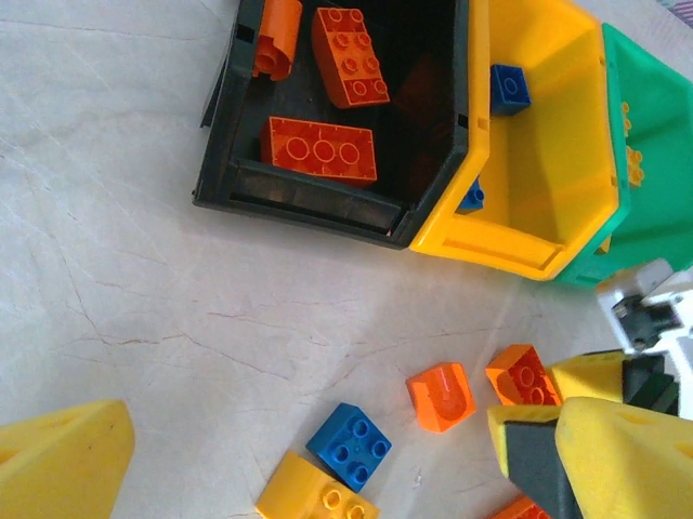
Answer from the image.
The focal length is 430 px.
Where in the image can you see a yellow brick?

(315, 496)

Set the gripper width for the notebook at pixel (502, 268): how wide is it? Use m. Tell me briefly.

This photo doesn't show any notebook.

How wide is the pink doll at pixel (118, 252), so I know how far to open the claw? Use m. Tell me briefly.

I can't tell, because I don't see any pink doll.

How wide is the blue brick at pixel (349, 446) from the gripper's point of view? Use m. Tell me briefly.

The breadth of the blue brick at pixel (349, 446) is about 0.036 m.

